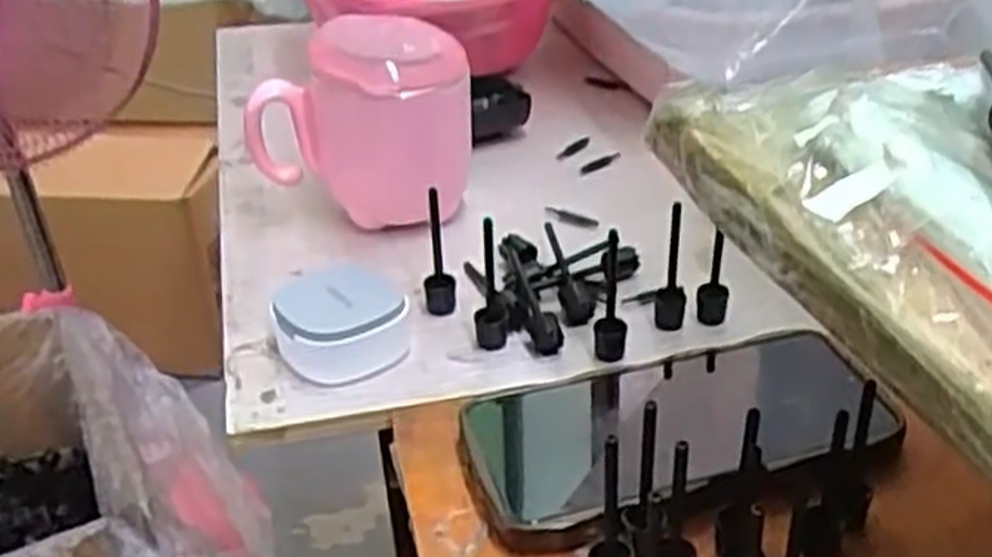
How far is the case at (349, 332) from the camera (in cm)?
47.1
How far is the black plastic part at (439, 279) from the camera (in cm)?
49.3
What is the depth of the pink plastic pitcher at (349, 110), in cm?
54.6
